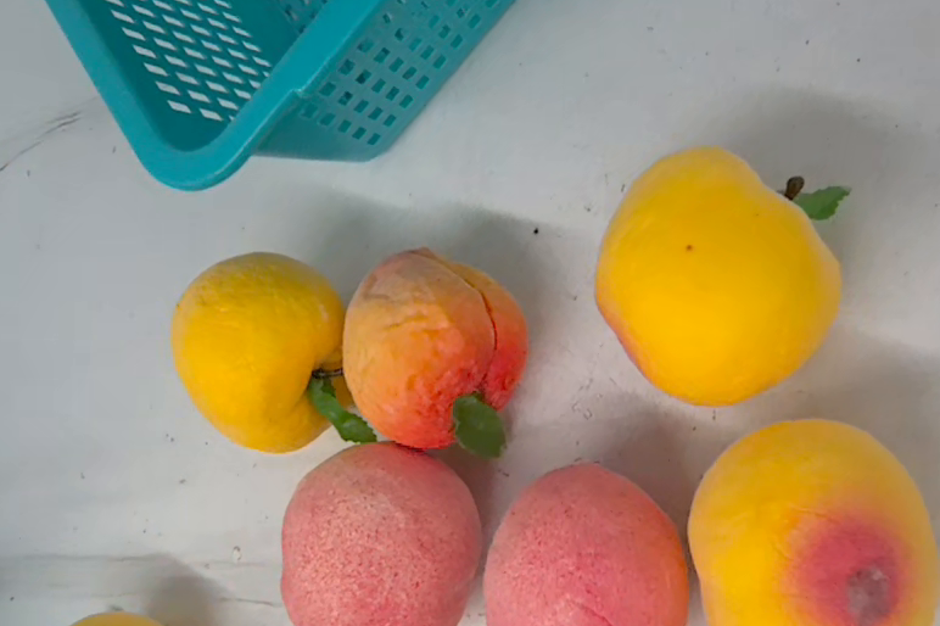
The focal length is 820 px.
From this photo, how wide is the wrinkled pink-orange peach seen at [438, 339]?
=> 0.068 m.
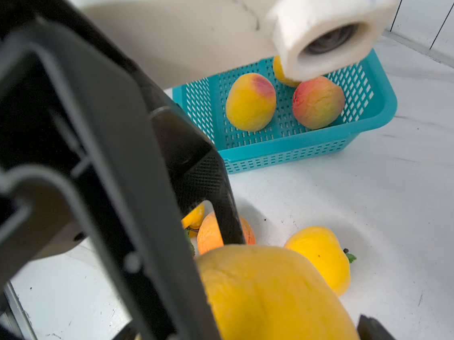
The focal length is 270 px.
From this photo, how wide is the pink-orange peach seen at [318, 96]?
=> 0.069 m.
